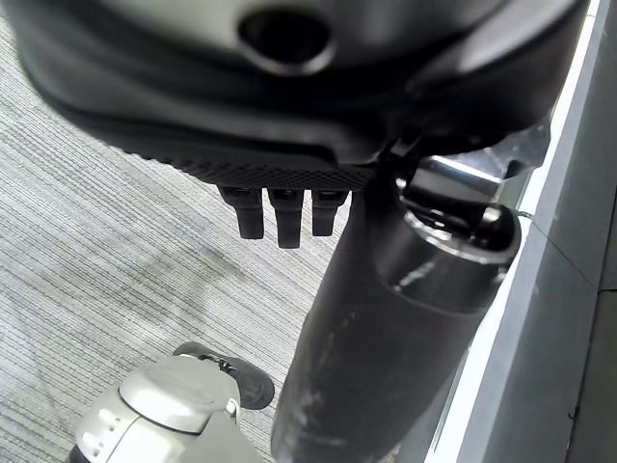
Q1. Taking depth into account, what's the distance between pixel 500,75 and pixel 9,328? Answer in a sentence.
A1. The real-world distance between pixel 500,75 and pixel 9,328 is approximately 681 millimetres.

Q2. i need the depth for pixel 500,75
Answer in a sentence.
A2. Pixel 500,75 appears at a camera distance of 51 millimetres.

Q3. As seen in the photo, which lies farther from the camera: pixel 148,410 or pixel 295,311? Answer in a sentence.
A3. Of pixel 148,410 and pixel 295,311, the one sitting further away is pixel 295,311.

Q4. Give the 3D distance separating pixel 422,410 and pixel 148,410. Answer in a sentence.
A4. Pixel 148,410 lies at a distance from pixel 422,410 of about 189 millimetres.

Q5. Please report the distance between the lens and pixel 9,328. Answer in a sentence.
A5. From the viewpoint of this photo, pixel 9,328 is 453 millimetres away.

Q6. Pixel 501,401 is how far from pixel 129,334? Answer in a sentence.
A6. The segment joining pixel 129,334 and pixel 501,401 has a length of 729 millimetres.

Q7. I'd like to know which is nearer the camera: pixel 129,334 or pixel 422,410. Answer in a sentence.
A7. Of pixel 129,334 and pixel 422,410, the shallower in depth is pixel 422,410.

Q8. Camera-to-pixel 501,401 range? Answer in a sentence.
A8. The distance between the lens and pixel 501,401 is 600 millimetres.

